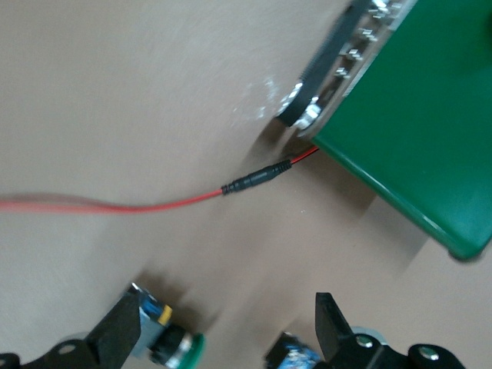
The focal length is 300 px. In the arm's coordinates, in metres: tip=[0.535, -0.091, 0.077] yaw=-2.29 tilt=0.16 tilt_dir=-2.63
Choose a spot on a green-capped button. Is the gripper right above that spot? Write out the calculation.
Green-capped button: pixel (177, 347)
Spot straight below the gripper: (220, 247)
Offset right in the picture ≈ -0.036 m
Offset up in the picture ≈ -0.068 m
Picture right, in the arm's axes = (cos(yaw), sin(yaw)) = (cos(-2.29), sin(-2.29)) = (-0.659, -0.752)
Picture up, in the arm's axes = (-sin(yaw), cos(yaw)) = (0.752, -0.659)
Move = offset right × picture right + offset up × picture up = -0.036 × (-0.659, -0.752) + (-0.068) × (0.752, -0.659) = (-0.027, 0.072) m
Goal = tip + move = (0.535, -0.091) + (-0.027, 0.072) = (0.508, -0.019) m
Length of the move = √((-0.027)² + 0.072²) = 0.077 m
Lined up (within 0.02 m)? 0.077 ≥ 0.02, so no
